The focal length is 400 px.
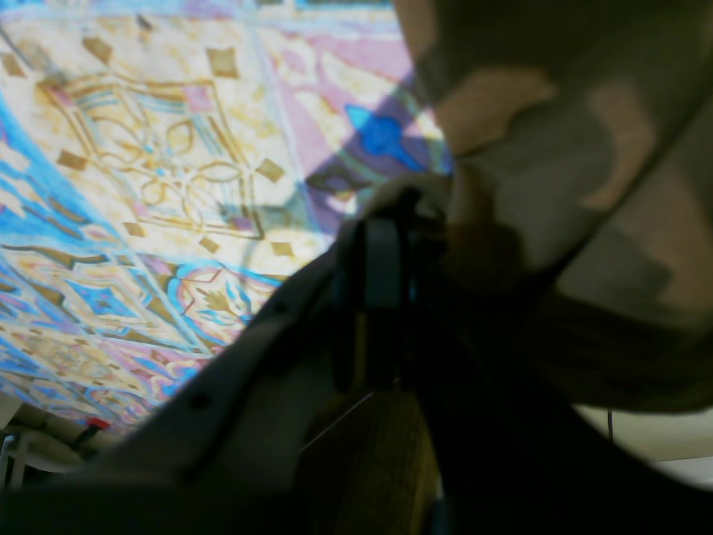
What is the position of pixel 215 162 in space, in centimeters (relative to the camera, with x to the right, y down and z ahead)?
(-4.6, -3.4, 13.5)

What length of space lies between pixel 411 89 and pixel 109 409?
1.402ft

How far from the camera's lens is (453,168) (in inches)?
4.15

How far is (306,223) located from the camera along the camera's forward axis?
145mm

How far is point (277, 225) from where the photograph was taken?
0.150 metres

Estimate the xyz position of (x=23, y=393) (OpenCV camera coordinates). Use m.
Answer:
(-0.342, 0.130, 0.429)

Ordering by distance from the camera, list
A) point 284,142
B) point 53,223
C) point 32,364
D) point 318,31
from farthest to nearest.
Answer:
point 32,364 → point 53,223 → point 284,142 → point 318,31

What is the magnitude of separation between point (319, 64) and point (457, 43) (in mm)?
36

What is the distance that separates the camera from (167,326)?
0.234m

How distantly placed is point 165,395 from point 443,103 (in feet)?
1.037

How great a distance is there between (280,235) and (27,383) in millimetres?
391

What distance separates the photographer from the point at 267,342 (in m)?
0.074

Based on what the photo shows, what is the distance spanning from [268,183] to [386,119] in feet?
0.155

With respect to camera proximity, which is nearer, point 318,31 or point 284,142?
point 318,31

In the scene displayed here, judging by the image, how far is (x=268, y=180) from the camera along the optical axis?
5.33 inches

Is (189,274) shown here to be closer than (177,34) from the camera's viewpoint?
No

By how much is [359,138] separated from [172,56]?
54mm

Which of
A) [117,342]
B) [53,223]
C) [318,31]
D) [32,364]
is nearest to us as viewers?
[318,31]

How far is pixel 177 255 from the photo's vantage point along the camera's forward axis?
7.03 inches

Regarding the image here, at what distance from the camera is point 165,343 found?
0.252m

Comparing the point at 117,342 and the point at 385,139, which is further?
the point at 117,342

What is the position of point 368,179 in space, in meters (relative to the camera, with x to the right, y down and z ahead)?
(0.004, -0.027, 0.124)

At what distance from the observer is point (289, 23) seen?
98 mm
